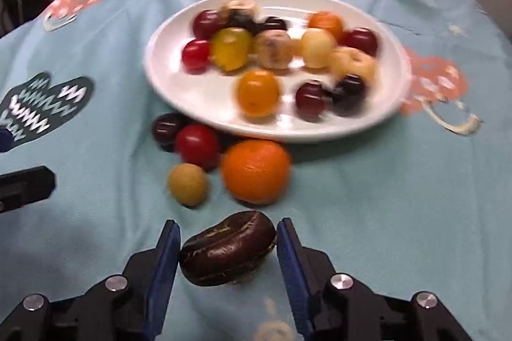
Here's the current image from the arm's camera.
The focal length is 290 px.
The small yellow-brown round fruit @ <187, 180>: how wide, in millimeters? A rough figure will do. 26 mm.
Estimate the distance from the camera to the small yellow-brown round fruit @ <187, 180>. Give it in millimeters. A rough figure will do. 187 mm.
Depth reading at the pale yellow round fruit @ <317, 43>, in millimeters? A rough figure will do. 248 mm.
